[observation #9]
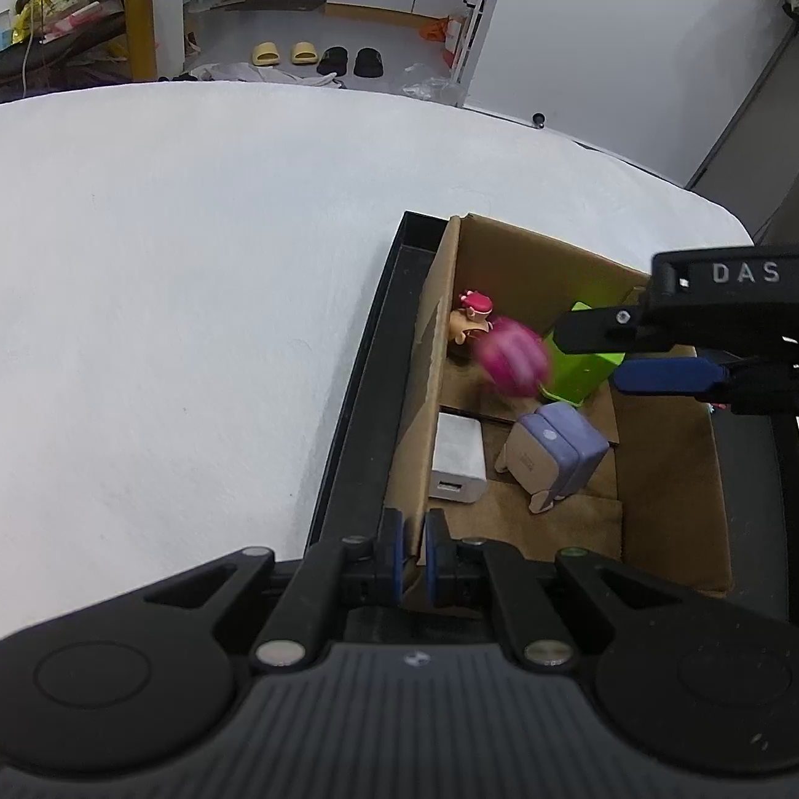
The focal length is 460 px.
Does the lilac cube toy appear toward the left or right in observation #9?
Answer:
right
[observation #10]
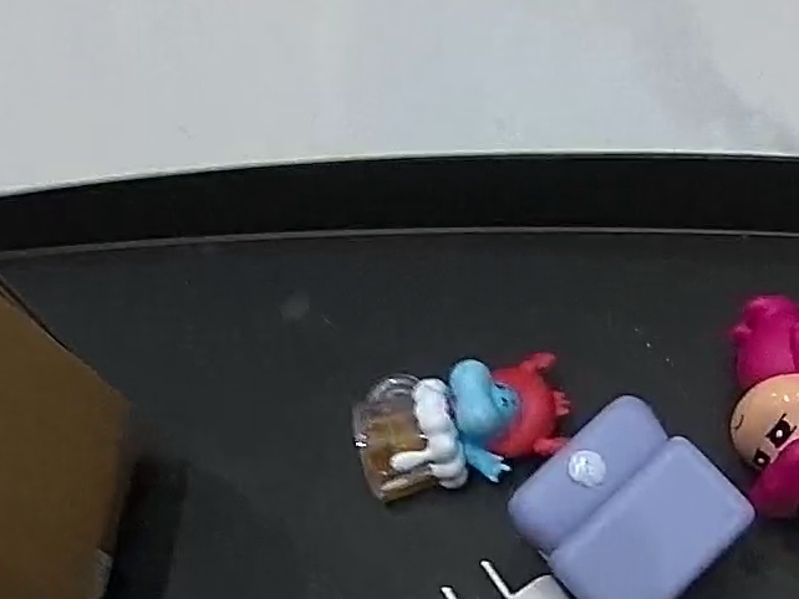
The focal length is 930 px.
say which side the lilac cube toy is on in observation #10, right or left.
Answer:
right
